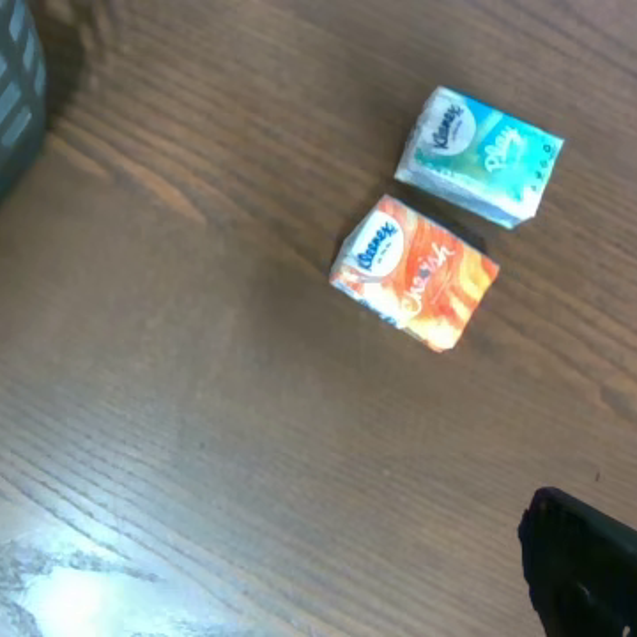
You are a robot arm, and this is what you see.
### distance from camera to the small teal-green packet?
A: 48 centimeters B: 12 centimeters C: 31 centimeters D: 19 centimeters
C

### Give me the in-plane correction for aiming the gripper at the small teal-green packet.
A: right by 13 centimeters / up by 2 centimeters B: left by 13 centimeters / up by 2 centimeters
A

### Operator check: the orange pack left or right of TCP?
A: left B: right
B

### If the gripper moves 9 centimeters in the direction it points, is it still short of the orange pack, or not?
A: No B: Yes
B

